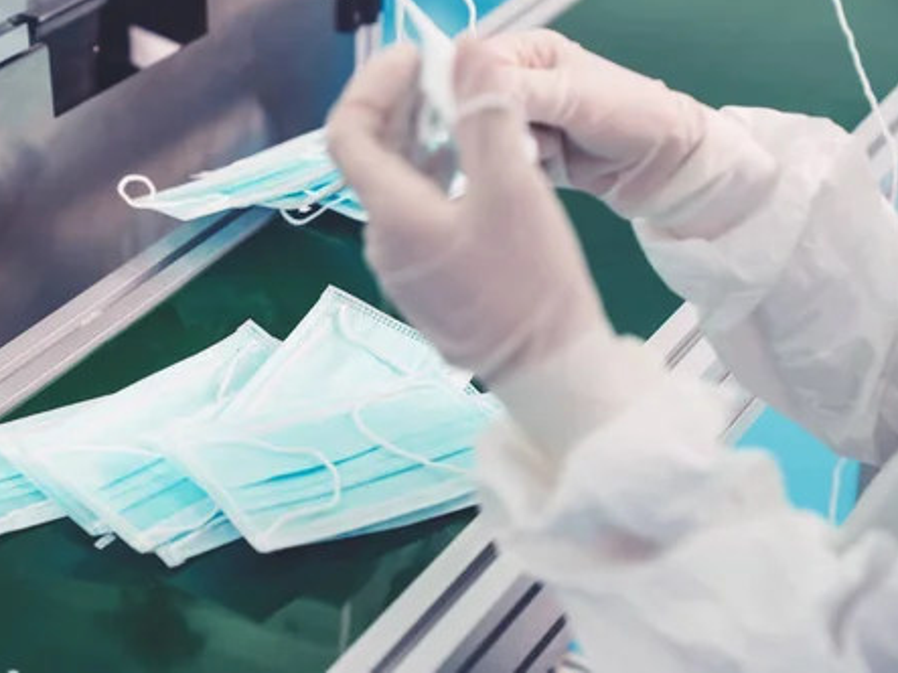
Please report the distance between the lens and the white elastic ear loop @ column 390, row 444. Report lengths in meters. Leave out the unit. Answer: 1.201
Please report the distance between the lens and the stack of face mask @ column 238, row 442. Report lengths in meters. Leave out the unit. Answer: 1.192
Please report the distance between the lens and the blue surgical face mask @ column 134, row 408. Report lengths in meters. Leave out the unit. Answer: 1.240
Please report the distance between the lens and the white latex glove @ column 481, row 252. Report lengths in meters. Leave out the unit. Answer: 0.929
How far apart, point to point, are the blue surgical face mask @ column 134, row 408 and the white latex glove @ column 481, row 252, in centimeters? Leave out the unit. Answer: 35.2
